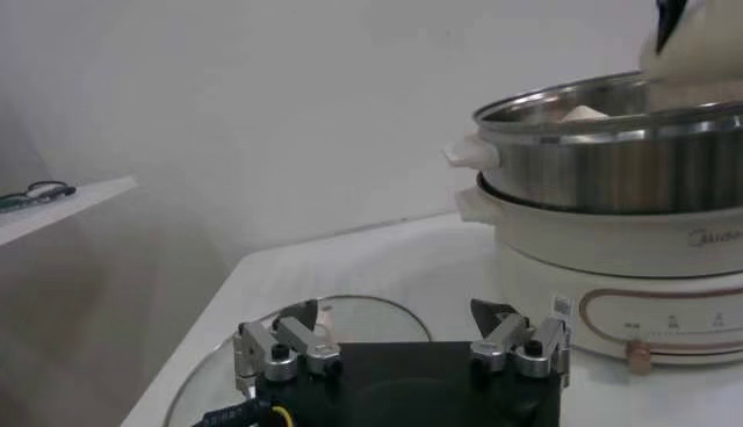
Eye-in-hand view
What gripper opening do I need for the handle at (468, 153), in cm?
around 5.4 cm

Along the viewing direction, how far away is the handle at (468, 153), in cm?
around 36.5 cm

